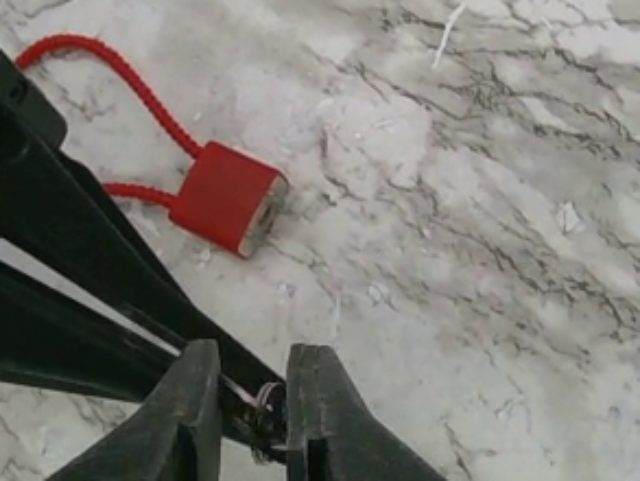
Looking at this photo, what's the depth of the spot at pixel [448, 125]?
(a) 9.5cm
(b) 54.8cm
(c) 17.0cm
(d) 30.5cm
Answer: (d) 30.5cm
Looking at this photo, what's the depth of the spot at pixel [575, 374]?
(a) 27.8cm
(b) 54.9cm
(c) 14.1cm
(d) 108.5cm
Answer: (a) 27.8cm
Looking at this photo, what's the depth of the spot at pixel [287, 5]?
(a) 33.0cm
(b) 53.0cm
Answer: (a) 33.0cm
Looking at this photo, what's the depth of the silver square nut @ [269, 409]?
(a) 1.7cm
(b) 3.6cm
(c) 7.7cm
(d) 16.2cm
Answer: (d) 16.2cm
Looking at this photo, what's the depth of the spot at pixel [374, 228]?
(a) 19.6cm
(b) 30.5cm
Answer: (b) 30.5cm
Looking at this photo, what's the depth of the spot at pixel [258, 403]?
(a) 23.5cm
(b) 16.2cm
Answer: (b) 16.2cm
